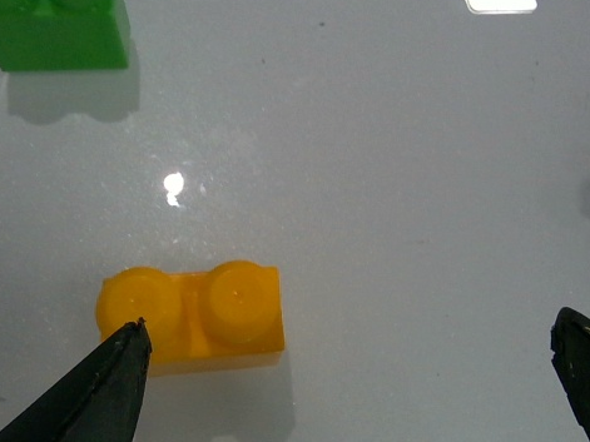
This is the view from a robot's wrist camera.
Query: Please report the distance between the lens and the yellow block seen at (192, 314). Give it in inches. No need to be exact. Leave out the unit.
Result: 7
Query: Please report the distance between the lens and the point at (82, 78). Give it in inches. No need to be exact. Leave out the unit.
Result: 10
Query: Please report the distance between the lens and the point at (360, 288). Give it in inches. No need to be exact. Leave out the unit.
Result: 9
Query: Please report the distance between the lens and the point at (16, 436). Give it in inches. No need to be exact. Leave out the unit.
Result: 3
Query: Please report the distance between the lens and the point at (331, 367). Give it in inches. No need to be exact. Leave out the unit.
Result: 8
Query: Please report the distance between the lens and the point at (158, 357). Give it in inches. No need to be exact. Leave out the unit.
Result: 6
